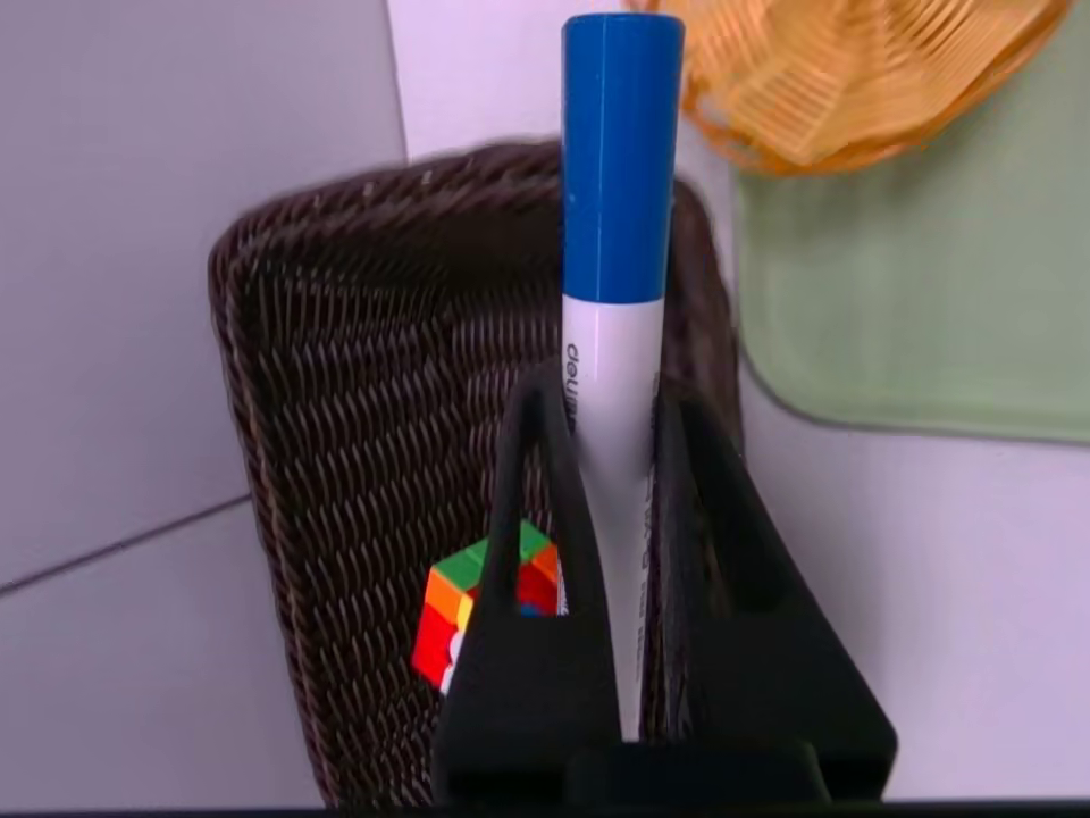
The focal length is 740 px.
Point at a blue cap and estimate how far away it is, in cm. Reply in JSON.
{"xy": [620, 47], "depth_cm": 9.5}
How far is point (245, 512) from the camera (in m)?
0.292
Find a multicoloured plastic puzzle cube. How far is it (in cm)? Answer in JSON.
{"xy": [453, 577], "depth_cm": 28.8}
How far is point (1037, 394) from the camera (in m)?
0.211
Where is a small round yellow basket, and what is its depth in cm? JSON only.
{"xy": [827, 81], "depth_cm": 20.3}
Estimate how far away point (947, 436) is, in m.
0.232
